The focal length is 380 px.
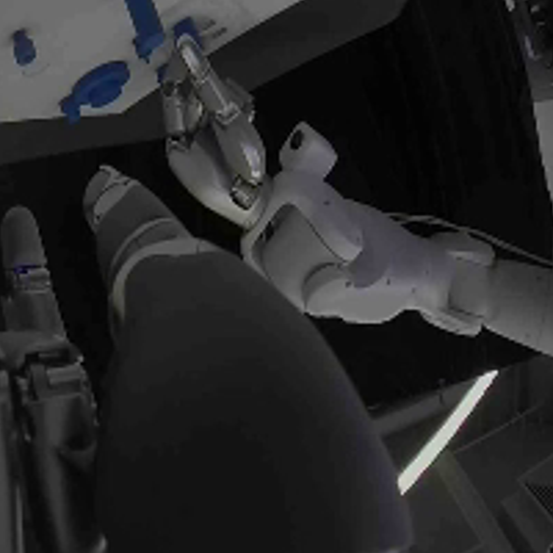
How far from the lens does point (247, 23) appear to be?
363 mm

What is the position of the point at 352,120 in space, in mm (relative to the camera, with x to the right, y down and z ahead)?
(257, -382, 1183)

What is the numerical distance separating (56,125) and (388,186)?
1.07 m

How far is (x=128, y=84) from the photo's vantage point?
0.37m

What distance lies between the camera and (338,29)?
1.906ft

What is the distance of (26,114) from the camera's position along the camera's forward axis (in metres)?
0.28

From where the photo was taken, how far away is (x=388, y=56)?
119.9cm

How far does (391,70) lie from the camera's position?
1206mm

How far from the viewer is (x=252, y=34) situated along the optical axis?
430 mm

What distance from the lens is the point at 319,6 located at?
16.99 inches

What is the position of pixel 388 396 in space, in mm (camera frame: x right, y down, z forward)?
(442, 350, 1436)

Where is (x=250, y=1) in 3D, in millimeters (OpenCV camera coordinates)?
(-9, -193, 307)

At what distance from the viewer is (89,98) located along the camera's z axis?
308 millimetres

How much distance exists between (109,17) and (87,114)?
231 millimetres
